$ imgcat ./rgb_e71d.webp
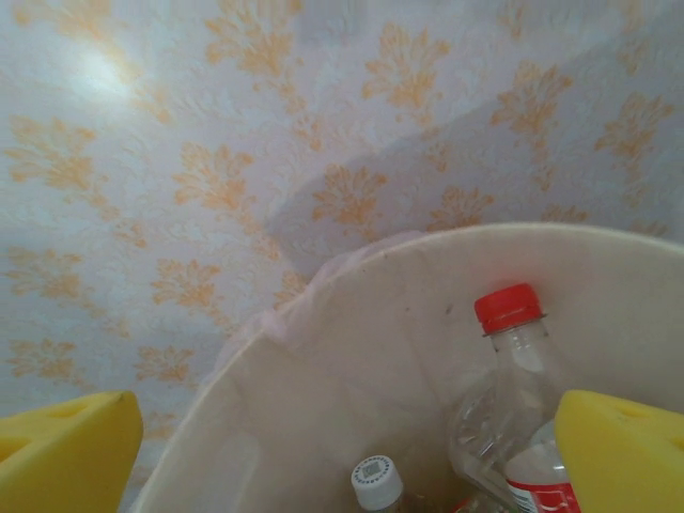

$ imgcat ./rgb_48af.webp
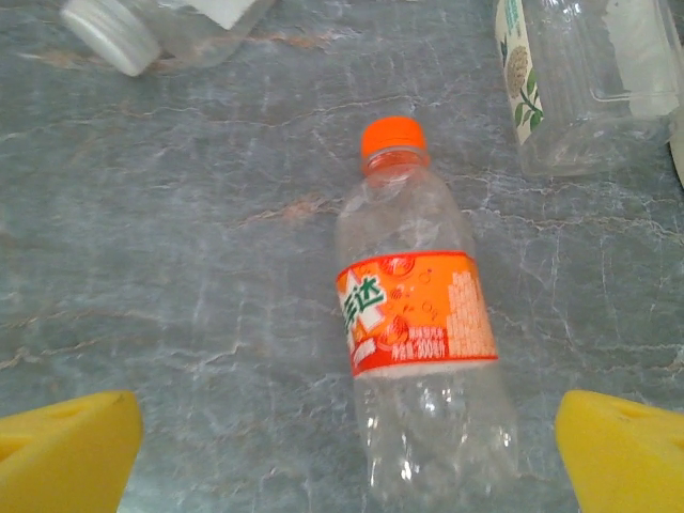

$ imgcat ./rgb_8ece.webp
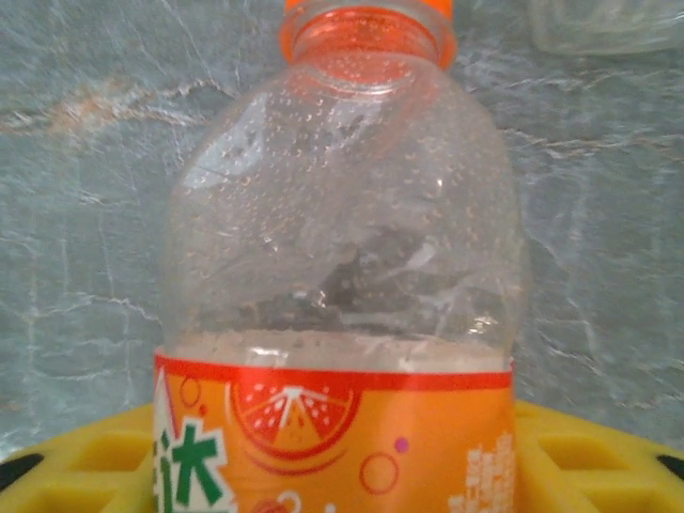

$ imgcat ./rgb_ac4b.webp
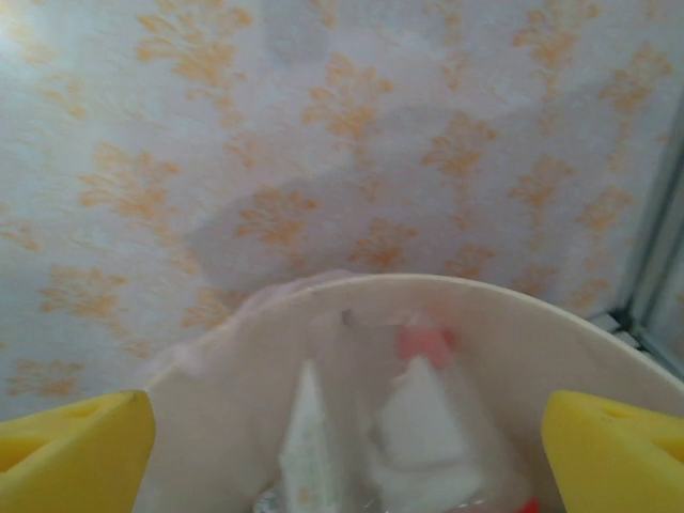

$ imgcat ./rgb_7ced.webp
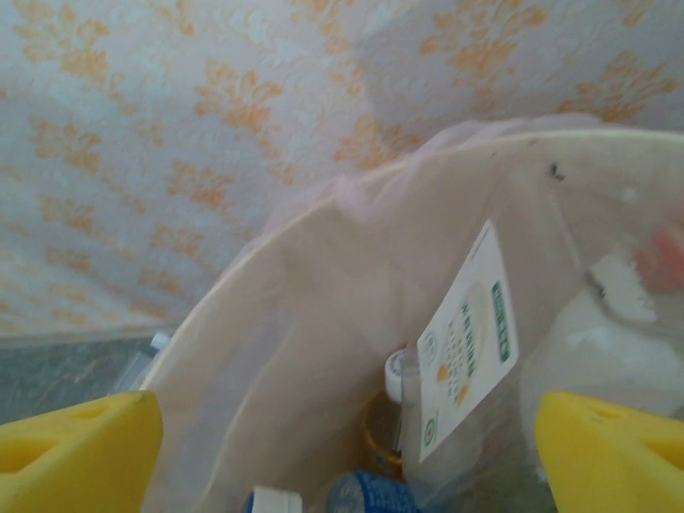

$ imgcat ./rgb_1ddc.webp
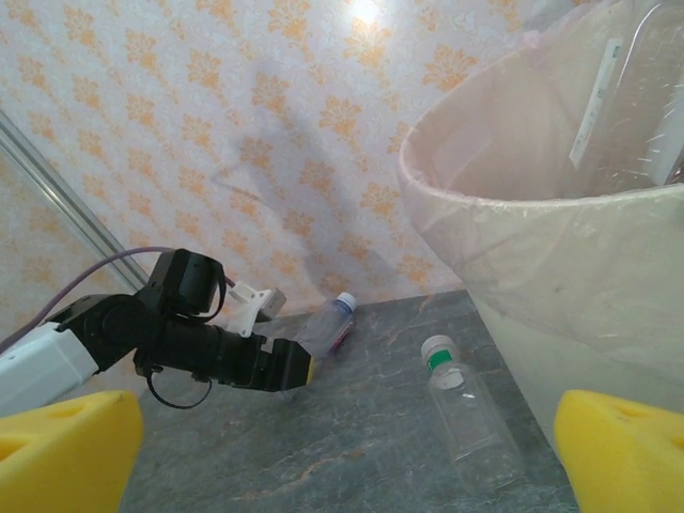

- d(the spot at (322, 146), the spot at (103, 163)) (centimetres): 41.2
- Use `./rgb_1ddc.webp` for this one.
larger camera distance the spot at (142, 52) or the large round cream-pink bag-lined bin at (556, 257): spot at (142, 52)
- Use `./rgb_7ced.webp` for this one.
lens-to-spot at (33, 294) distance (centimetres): 52.2
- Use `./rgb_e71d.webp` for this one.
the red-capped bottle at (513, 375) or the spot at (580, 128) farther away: spot at (580, 128)
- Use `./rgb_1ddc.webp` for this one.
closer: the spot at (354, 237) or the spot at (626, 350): spot at (626, 350)
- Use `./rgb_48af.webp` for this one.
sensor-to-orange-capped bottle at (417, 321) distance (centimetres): 14.7
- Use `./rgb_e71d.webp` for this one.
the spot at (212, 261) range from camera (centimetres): 31.5
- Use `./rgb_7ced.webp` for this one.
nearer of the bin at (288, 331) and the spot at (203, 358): spot at (203, 358)
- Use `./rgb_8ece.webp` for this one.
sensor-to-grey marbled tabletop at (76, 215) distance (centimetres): 10.1
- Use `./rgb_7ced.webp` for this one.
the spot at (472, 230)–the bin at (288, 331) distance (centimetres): 9.2
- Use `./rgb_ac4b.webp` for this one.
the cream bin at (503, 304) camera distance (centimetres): 19.0
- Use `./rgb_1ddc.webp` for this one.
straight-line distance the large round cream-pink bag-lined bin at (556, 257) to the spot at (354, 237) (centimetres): 47.6
